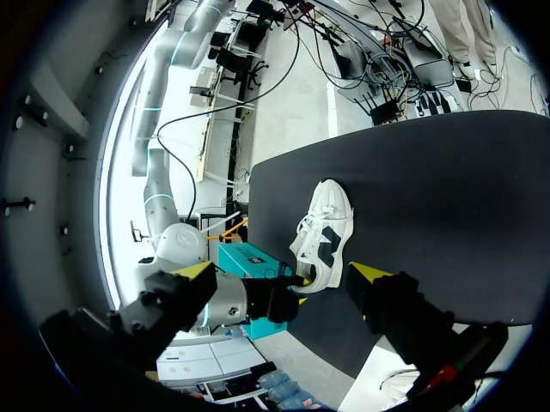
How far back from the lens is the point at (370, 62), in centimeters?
About 72.0 cm.
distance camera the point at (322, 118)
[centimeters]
About 156.1 cm.
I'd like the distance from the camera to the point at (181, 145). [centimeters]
About 285.6 cm.
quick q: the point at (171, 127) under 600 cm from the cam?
Yes.
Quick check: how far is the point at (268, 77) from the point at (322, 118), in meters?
About 1.772 m.
